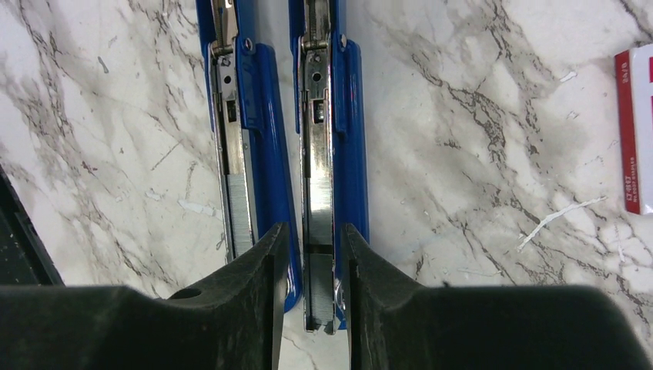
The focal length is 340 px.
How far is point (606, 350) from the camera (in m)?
0.03
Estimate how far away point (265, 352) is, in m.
0.09
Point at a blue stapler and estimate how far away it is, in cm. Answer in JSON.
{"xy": [239, 59], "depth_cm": 16.0}
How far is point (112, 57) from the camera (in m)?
0.22
